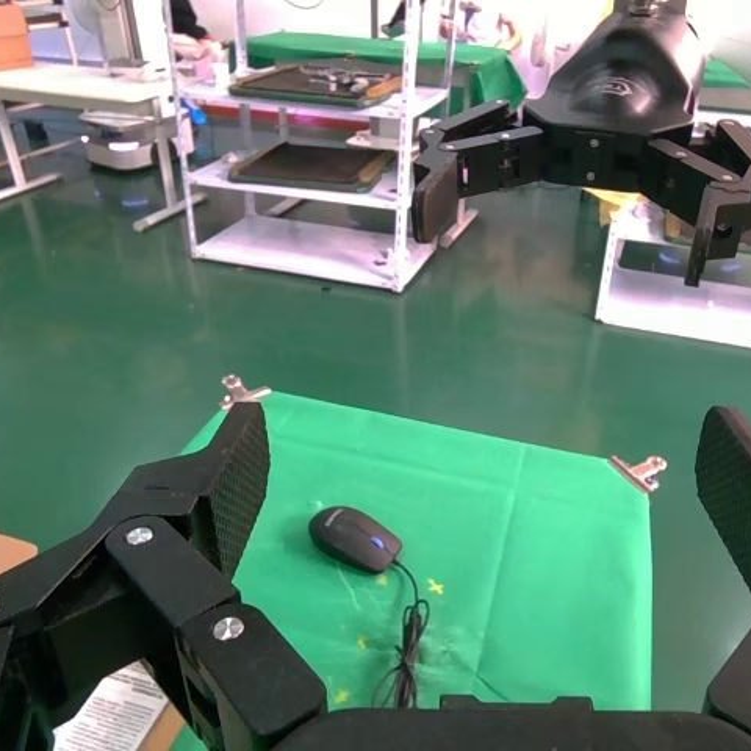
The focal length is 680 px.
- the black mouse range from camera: 29.4 inches
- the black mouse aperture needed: 2.2 inches
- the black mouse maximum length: 3.9 inches
